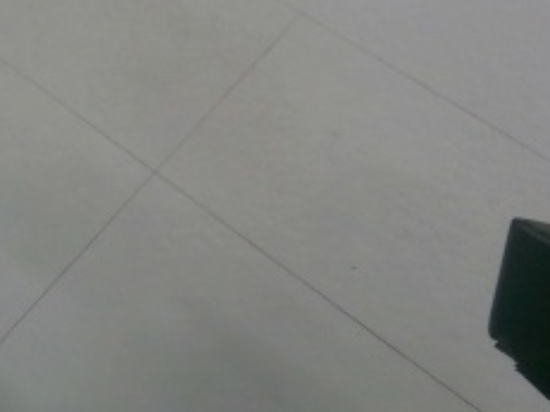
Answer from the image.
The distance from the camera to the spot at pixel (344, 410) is 16.2 centimetres.
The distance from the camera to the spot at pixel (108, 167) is 17.7 centimetres.
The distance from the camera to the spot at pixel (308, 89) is 20.3 centimetres.
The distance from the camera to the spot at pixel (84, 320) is 15.7 centimetres.
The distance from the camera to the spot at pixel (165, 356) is 15.7 centimetres.
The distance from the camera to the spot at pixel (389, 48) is 21.7 centimetres.
